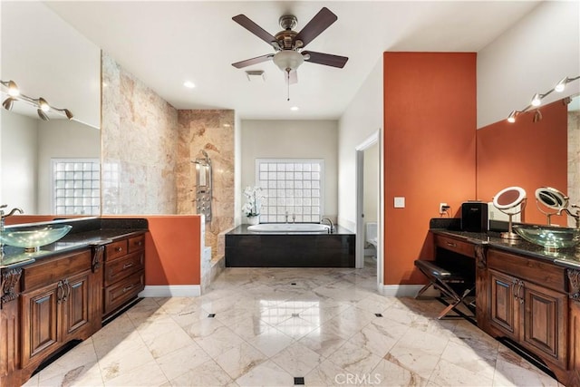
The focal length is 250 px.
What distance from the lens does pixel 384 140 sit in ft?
10.0

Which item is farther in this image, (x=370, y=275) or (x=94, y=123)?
(x=370, y=275)

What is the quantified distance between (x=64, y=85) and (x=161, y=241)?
190cm

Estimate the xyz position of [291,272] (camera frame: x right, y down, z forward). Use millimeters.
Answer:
(22, 1253, 4039)

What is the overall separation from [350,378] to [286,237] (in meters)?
2.69

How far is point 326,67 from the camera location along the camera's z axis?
3.30 metres

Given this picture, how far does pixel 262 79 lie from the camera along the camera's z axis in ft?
11.9

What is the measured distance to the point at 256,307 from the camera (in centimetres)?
277

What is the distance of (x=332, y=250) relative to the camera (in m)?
4.25

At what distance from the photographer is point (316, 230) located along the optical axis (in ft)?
15.3

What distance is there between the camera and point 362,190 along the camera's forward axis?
4.28 m

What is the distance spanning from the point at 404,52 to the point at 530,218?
2.22 m

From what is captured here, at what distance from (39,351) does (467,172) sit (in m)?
4.27

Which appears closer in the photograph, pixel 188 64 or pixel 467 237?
pixel 467 237

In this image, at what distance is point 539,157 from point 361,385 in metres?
2.59

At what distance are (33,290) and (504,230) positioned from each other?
413cm

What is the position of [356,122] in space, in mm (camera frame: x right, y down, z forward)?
(1107, -1175, 4223)

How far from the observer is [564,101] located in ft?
7.14

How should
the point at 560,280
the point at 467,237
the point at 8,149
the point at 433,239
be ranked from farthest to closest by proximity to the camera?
the point at 433,239
the point at 467,237
the point at 8,149
the point at 560,280

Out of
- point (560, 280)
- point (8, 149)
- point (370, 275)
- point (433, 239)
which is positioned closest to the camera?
point (560, 280)

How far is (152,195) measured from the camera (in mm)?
4129

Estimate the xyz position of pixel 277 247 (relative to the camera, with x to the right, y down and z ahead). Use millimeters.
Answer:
(-207, 919, 4293)
